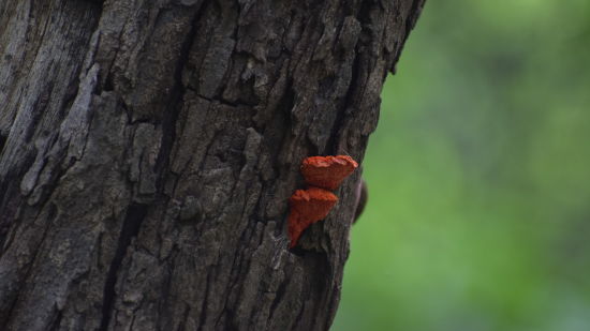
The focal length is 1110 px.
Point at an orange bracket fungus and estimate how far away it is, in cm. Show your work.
Pixel: (316, 192)
Endpoints: (290, 246), (339, 155)
Apparent span = √((339 - 290)² + (246 - 155)²) = 103 px
Physical span ≈ 7.5 cm
Distance = focal length × physical span / apparent span = 1110 × 7.5 / 103 = 80.8 cm
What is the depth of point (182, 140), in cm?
76.9
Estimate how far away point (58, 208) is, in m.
0.749
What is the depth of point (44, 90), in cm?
78.5
